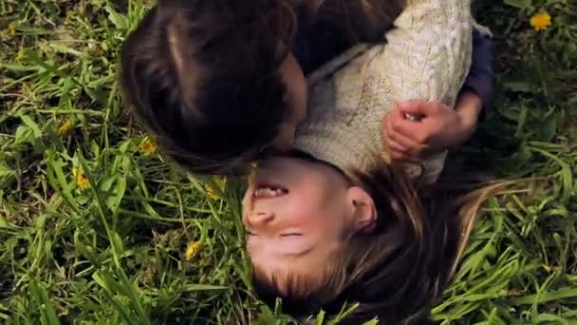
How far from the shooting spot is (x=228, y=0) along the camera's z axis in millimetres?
1616

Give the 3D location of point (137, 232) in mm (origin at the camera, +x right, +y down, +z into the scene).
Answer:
(-331, 153, 2150)

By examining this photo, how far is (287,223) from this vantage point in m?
1.83

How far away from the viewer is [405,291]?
6.44ft

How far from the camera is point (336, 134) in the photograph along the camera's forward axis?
1.86 meters

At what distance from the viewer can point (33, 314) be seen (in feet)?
6.67

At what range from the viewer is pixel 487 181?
2.10 meters

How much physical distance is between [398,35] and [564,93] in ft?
1.66

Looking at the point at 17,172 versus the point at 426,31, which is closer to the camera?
the point at 426,31

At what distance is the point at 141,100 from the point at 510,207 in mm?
817

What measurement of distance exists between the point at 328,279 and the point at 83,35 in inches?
37.3

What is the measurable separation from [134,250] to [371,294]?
527 millimetres

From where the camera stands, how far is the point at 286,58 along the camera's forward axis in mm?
1688

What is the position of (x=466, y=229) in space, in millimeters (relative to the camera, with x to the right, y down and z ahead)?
(368, 138, 2033)

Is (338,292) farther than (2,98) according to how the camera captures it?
No

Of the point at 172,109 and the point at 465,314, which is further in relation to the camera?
the point at 465,314

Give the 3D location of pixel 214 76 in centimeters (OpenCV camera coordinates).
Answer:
(-12, -14, 159)

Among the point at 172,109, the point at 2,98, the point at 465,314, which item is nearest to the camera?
the point at 172,109

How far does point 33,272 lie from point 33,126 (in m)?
0.35

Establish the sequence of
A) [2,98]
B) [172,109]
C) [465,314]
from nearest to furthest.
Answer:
[172,109]
[465,314]
[2,98]

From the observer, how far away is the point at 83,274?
211 centimetres

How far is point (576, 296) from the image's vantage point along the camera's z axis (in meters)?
1.97

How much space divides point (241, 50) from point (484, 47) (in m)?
0.67
